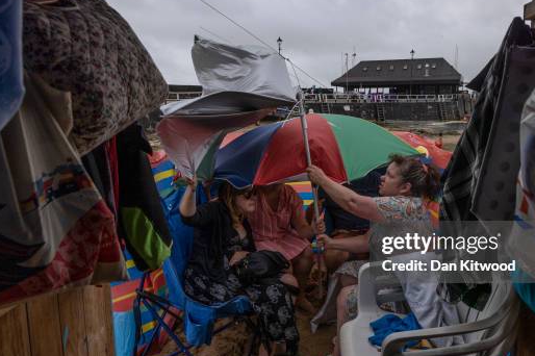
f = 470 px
Query: If I drew a straight line from the handbag at (260,265) to the beach umbrella at (325,149), how long would it be? A rough figure will do.
Result: 0.8 meters
Query: Range to the beach umbrella at (325,149)? A rough figure will do.
Result: 2.8 meters
